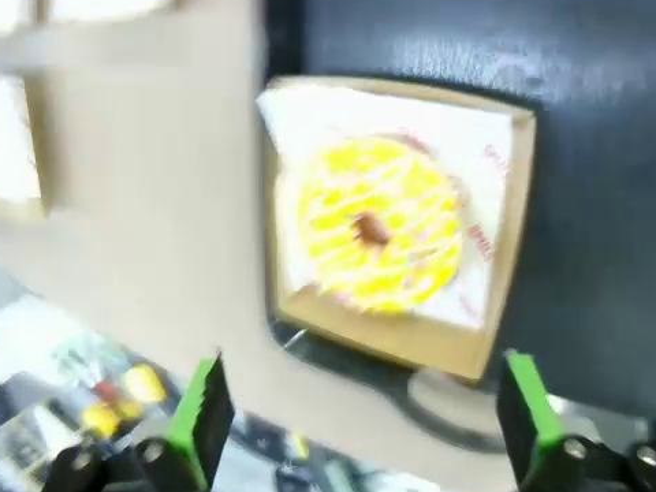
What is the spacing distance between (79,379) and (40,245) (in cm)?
40.2

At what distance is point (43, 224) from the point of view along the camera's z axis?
0.503 meters

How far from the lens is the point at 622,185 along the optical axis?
21.4 cm

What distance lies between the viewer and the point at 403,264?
0.250m

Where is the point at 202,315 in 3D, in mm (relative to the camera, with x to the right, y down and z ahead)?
(-107, 59, 411)

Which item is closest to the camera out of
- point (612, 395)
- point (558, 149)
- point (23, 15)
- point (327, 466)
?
point (558, 149)

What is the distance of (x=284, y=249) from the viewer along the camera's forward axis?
0.297 metres

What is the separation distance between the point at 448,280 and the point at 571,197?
0.252 ft

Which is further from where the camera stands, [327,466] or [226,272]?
[327,466]

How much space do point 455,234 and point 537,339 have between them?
90 millimetres

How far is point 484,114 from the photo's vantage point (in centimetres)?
21.1

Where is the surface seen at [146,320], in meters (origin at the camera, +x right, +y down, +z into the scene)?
(-0.177, 0.073, 0.460)

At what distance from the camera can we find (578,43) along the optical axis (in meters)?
0.199

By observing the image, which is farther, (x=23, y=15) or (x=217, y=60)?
(x=23, y=15)

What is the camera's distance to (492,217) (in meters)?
0.231

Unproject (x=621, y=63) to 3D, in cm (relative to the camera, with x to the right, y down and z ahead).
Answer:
(13.6, -8.5, 19.3)

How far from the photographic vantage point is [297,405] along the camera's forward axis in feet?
1.299

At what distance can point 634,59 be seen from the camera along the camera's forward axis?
0.618 feet

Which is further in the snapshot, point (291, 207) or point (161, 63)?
point (161, 63)

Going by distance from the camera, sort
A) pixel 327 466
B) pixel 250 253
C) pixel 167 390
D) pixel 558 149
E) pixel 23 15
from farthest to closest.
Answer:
pixel 167 390 > pixel 327 466 > pixel 23 15 > pixel 250 253 > pixel 558 149

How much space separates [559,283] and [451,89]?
4.68 inches

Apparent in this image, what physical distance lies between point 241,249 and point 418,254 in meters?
0.159

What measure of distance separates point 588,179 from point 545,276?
0.193 feet
